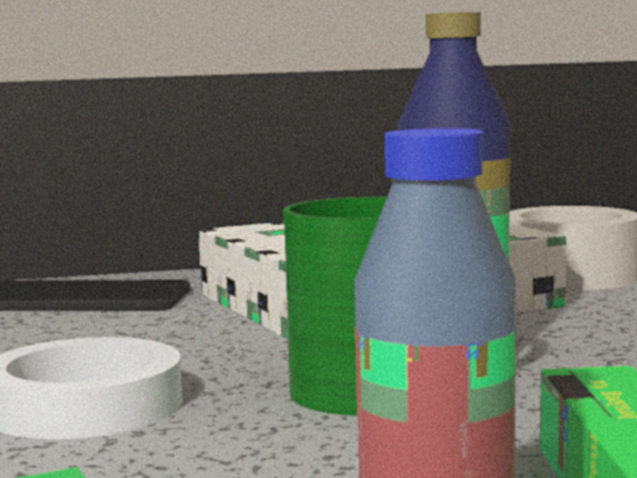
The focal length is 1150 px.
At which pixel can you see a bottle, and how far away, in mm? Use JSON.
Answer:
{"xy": [436, 391], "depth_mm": 343}

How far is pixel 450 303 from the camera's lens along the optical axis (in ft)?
1.111

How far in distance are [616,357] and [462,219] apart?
0.346 m

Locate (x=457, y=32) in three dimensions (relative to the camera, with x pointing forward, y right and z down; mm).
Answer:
(619, 75, -111)

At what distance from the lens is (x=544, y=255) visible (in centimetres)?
77.4

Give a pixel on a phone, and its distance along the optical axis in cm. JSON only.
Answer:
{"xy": [77, 296], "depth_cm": 82.6}

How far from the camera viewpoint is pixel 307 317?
22.39 inches

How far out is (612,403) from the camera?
1.489 feet

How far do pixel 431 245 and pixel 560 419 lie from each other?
16.1 centimetres

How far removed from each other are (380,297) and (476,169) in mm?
48

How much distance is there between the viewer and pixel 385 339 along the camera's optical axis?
0.347 meters

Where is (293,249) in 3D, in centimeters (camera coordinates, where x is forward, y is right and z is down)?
(57.2, -1.2, 0.5)

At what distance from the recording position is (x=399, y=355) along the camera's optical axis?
345 mm

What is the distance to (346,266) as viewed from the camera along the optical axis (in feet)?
1.814

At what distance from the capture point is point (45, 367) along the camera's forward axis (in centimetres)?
61.7
